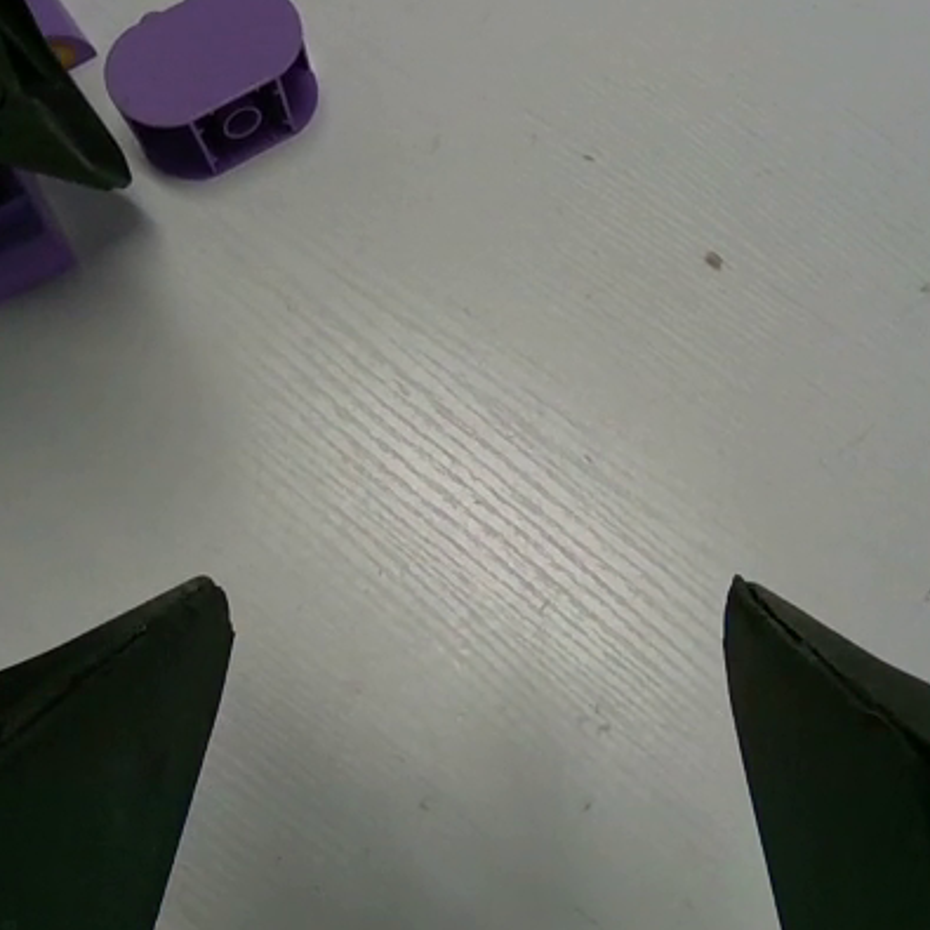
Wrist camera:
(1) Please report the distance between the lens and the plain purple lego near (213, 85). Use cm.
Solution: about 28.0cm
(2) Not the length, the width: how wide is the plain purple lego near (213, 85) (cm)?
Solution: about 5.9cm
